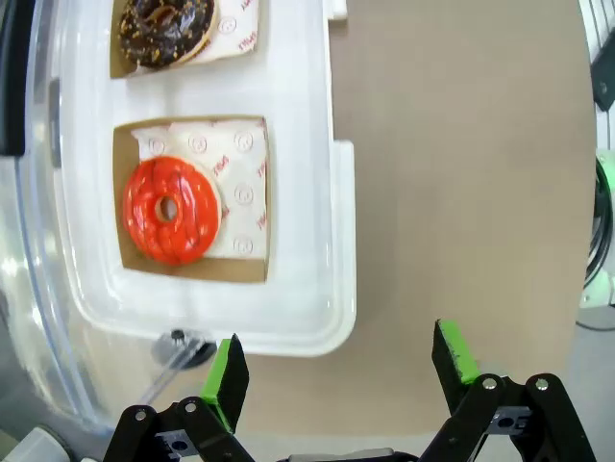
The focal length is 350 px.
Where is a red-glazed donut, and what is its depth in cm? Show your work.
Pixel: (178, 240)
Edge pixels: (172, 157), (172, 264)
Span in the image = 264 - 157 = 107 px
Actual span ~ 8.4 cm
Depth = focal length * actual span / span in the image = 350 * 8.4 / 107 = 27.5 cm
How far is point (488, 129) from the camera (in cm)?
26.9
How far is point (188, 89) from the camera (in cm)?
25.2
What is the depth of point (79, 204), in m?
0.284
